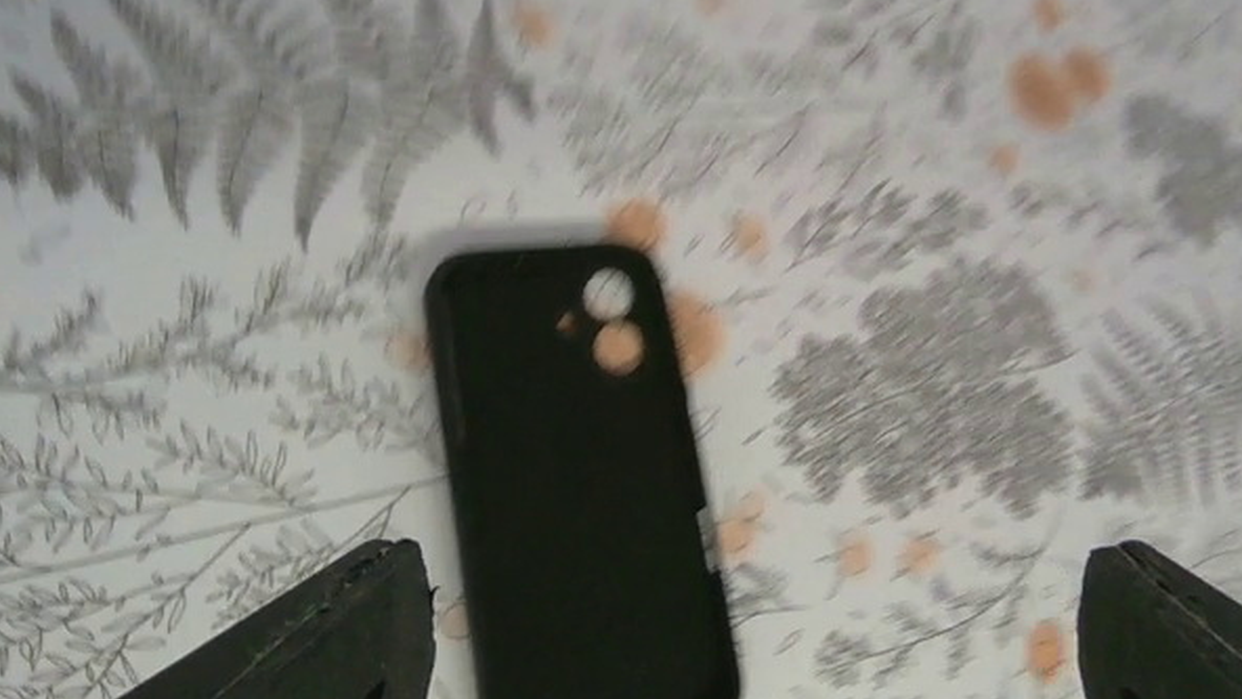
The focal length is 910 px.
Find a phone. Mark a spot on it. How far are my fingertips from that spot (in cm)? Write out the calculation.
Where the fingertips would meet: at (759, 590), depth ≈ 9.5 cm
Phone: at (605, 658), depth ≈ 26.1 cm
Forward = object depth - fingertip depth = 26.1 - 9.5 = 16.6 cm
Right of the fingertips ≈ -4.1 cm
Down from the fingertips ≈ 8.0 cm
Straight-line distance = √(forward² + right² + down²) = √(16.6² + (-4.1)² + 8.0²) = 18.9 cm
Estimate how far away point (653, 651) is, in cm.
26.8
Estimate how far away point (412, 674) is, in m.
0.091
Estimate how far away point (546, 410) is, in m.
0.275
